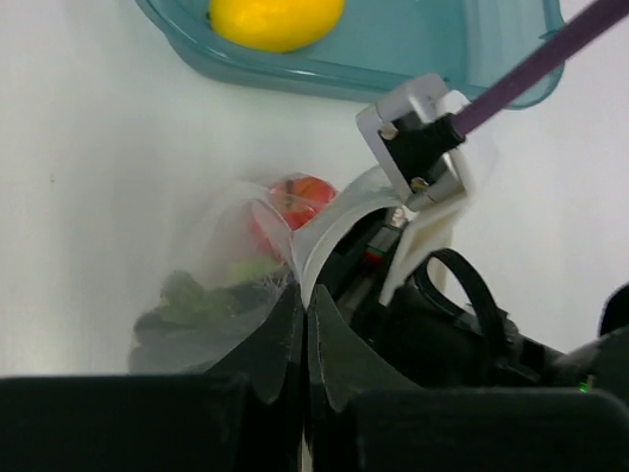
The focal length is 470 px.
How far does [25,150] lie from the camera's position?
29.3 cm

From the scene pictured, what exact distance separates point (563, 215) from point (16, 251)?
19.73 inches

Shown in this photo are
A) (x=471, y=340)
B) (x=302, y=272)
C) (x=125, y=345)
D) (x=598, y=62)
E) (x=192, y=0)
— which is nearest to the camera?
(x=302, y=272)

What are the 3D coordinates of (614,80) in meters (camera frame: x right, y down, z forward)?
(0.367, -0.191, 0.572)

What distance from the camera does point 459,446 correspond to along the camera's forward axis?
1.23 inches

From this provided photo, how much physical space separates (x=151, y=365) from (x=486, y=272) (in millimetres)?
308

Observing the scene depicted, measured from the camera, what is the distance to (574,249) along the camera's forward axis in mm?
499

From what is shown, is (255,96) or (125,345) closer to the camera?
(125,345)

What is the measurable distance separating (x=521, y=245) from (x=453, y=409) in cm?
47.7

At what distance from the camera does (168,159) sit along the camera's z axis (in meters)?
0.331

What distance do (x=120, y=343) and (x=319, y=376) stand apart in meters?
0.261

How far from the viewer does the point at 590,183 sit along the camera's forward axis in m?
0.525

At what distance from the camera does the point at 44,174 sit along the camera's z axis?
0.971ft

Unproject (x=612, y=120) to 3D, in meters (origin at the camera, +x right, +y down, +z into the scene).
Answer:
(0.357, -0.138, 0.559)

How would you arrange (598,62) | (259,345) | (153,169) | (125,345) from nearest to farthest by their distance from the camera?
(259,345) < (125,345) < (153,169) < (598,62)

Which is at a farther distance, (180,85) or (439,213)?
(180,85)

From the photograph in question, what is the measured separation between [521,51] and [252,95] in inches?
9.97

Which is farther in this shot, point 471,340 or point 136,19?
point 136,19

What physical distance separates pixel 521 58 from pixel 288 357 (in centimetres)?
43.1

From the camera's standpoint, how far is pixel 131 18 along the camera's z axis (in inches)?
13.17

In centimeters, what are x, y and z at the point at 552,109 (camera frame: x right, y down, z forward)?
(26.2, -13.9, 51.6)

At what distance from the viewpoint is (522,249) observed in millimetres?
466

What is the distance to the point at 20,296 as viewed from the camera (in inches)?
11.06
